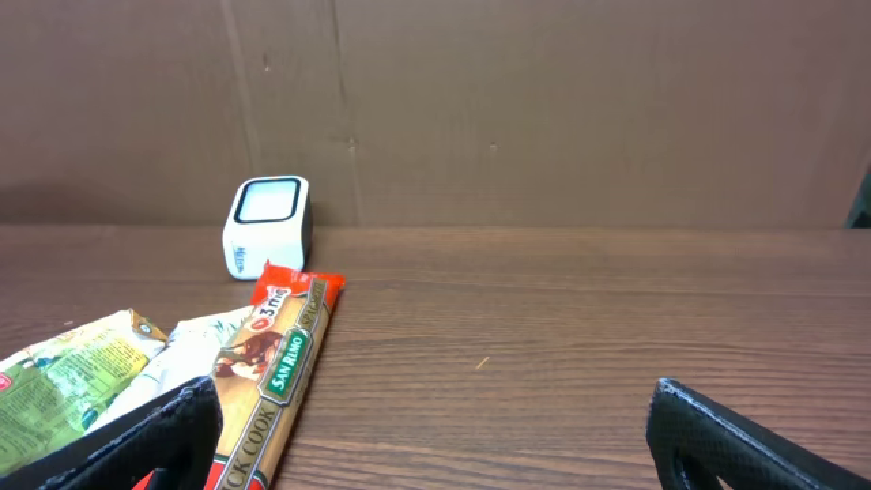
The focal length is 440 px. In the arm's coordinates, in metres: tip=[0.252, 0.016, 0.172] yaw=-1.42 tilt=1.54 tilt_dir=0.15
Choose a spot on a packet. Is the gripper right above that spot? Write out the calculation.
Packet: pixel (64, 376)
Spot straight below the gripper: below the image
Gap right in the image ≈ -0.239 m
Gap up in the image ≈ 0.143 m
Image right, in the arm's axes = (cos(yaw), sin(yaw)) = (cos(-1.42), sin(-1.42)) = (0.150, -0.989)
Image up, in the arm's axes = (-sin(yaw), cos(yaw)) = (0.989, 0.150)
Move = gap right × image right + gap up × image up = -0.239 × (0.150, -0.989) + 0.143 × (0.989, 0.150) = (0.106, 0.258) m
Target = tip + move = (0.252, 0.016) + (0.106, 0.258) = (0.358, 0.274) m
Length of the move = √(0.106² + 0.258²) = 0.279 m
Lined up (within 0.02 m)? 0.279 ≥ 0.02, so no
